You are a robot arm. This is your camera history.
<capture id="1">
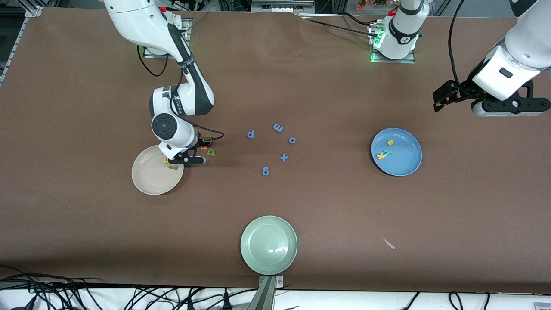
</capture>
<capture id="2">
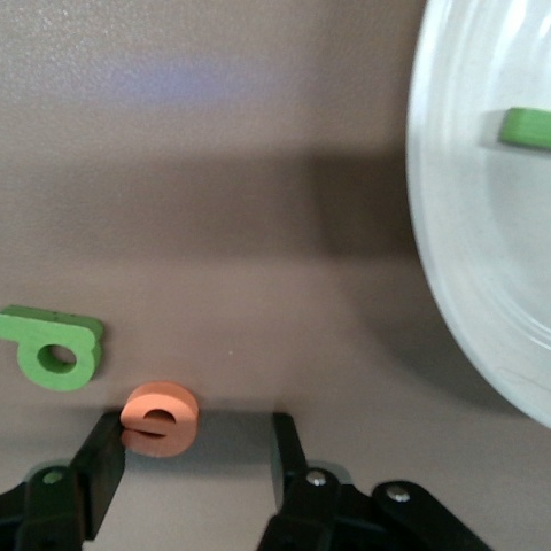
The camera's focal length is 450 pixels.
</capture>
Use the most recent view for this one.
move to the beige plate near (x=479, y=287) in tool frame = Right 8.1 centimetres, up 6.1 centimetres, back 3.4 centimetres
